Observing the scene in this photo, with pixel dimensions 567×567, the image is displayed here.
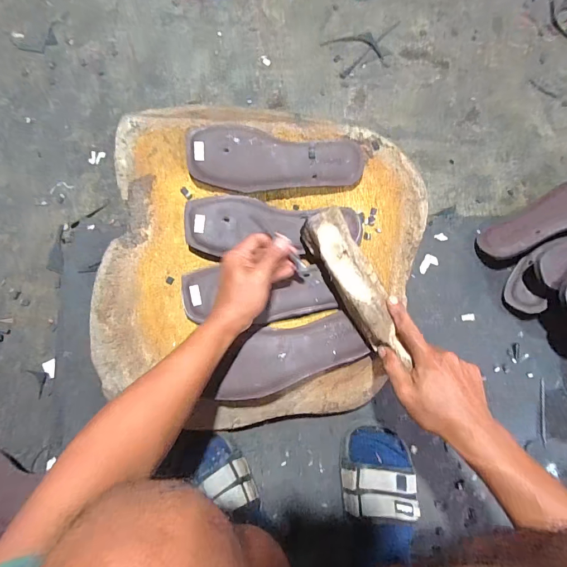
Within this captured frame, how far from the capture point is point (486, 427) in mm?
345

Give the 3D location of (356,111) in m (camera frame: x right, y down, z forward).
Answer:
(0.132, -0.311, 0.603)

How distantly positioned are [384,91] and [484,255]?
1.130ft

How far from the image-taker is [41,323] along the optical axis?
0.526 meters

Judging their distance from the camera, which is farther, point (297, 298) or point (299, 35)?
point (299, 35)

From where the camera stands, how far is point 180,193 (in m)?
0.490

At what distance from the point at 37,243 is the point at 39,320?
126 millimetres

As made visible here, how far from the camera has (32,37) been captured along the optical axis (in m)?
0.594

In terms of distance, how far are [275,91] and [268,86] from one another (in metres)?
0.016

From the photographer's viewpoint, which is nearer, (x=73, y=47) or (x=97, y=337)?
(x=97, y=337)

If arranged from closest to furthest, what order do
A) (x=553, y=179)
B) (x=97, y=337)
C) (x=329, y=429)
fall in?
(x=97, y=337) < (x=329, y=429) < (x=553, y=179)

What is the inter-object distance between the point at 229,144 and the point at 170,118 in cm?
9.9

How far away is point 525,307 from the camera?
53.7 centimetres

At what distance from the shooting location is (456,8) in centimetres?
63.4

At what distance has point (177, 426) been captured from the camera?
32.5 centimetres

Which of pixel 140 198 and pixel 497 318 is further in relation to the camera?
pixel 497 318

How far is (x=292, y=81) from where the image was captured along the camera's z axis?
2.003 feet

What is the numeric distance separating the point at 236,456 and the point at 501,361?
1.487ft

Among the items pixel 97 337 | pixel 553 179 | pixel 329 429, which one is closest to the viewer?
pixel 97 337

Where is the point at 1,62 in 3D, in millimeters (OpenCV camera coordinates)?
(-496, -388, 586)

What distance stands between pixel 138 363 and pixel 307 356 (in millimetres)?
229

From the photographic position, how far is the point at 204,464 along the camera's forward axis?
1.545 feet

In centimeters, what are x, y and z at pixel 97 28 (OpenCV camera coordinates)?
(-33.6, -46.1, 60.3)
